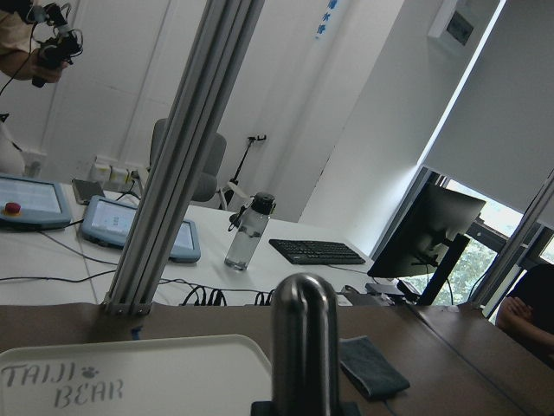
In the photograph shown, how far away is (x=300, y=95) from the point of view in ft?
8.561

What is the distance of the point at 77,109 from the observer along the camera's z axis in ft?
7.458

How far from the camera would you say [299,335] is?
0.122 meters

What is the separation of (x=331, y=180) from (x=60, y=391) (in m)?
2.232

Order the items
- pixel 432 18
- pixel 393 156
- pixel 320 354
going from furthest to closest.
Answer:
pixel 393 156
pixel 432 18
pixel 320 354

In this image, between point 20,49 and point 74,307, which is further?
point 20,49

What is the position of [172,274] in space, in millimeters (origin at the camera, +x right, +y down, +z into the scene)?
(-258, 157, 992)

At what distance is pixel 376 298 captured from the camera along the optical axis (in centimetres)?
129.9

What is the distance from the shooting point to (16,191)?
98.5 cm

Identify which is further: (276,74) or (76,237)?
(276,74)

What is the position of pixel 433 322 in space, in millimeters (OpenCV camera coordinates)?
(436, 315, 1128)

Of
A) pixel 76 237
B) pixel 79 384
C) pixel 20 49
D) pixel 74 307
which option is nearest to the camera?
pixel 79 384

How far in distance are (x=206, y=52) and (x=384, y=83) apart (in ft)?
6.950

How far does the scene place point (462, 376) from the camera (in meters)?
0.918

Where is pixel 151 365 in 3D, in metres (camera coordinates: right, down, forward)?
(-0.175, 0.216, 0.561)

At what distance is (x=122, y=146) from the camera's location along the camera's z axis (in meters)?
2.500

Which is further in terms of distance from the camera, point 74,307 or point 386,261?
point 386,261

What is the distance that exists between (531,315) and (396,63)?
1536 mm

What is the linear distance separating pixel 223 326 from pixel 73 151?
81.29 inches

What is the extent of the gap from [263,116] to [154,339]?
8.120 ft

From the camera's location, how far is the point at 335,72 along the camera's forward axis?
8.203 ft

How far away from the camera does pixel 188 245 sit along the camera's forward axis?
1.112 m

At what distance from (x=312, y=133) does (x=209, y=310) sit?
2005 millimetres
